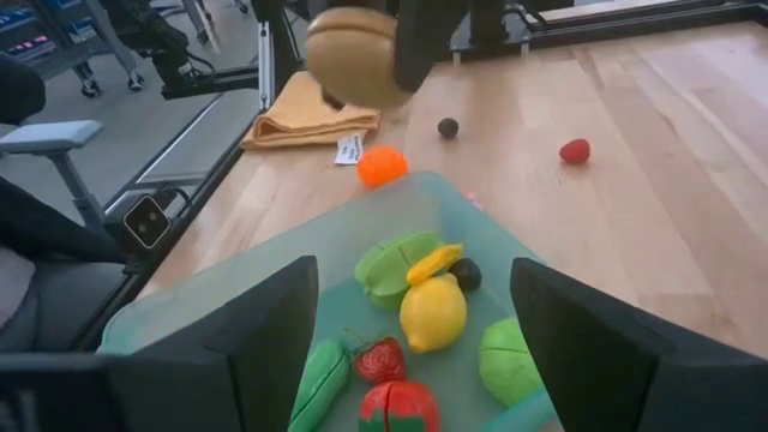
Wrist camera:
Query: Tell the distance of the fingers tips to the lemon at (x=433, y=315). (Unit: centimeters) No need to be exact.
Result: 15
